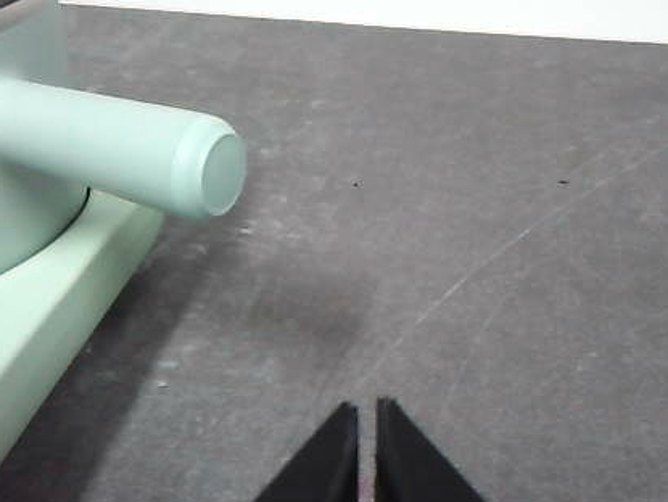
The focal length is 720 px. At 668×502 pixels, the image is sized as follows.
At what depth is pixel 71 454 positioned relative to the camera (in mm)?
266

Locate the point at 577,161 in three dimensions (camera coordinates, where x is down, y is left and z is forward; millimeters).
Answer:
(-58, -157, 464)

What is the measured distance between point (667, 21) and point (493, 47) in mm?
164

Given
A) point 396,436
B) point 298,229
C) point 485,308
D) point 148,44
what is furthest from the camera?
point 148,44

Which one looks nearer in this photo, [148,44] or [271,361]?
[271,361]

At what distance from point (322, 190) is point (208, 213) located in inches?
8.60

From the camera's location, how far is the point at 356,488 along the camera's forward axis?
11.0cm

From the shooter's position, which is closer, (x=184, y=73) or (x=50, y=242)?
(x=50, y=242)

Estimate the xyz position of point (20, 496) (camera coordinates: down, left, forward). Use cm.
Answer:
(8.3, 10.6, 25.1)

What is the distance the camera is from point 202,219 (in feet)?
0.711

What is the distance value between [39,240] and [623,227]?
0.297 m

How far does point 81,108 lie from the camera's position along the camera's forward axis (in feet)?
0.731

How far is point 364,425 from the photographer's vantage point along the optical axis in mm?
278

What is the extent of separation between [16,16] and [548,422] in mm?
237

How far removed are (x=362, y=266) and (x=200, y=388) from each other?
11.0 centimetres

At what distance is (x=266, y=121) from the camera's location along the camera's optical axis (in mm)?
512

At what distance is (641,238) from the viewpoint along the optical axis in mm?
388

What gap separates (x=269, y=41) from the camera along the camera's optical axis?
0.658m

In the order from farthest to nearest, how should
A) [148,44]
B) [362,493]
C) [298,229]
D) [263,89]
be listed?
[148,44] > [263,89] > [298,229] > [362,493]

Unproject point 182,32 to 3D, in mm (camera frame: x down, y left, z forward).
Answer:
(-199, 138, 671)

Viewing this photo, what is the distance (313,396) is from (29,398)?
104 mm

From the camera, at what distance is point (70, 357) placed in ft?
0.882

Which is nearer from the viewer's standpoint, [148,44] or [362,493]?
[362,493]
